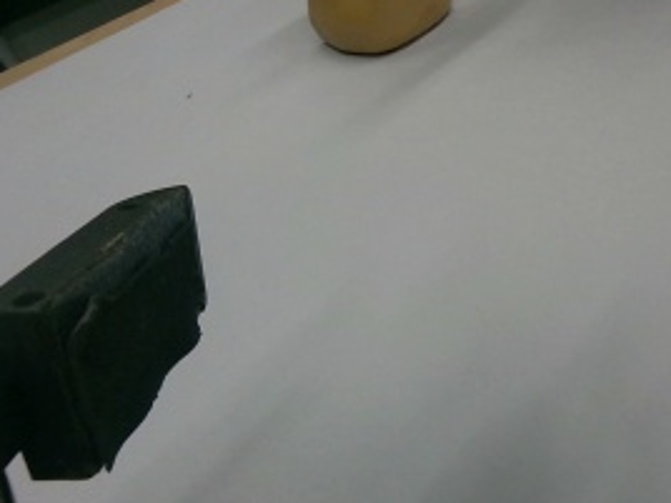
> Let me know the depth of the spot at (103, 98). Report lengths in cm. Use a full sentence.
Relative to the camera, the spot at (103, 98) sits at a depth of 34.0 centimetres.
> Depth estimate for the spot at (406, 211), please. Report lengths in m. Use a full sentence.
The spot at (406, 211) appears at a camera distance of 0.202 metres.
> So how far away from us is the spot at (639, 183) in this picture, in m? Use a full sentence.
Along the camera's viewing axis, the spot at (639, 183) is 0.181 metres out.
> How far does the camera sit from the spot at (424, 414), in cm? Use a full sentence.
The spot at (424, 414) is at a depth of 14.5 centimetres.
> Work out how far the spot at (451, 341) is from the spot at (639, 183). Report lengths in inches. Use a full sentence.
As the crow flies, the spot at (451, 341) to the spot at (639, 183) is 3.6 inches.
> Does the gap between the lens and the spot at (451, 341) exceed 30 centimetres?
no
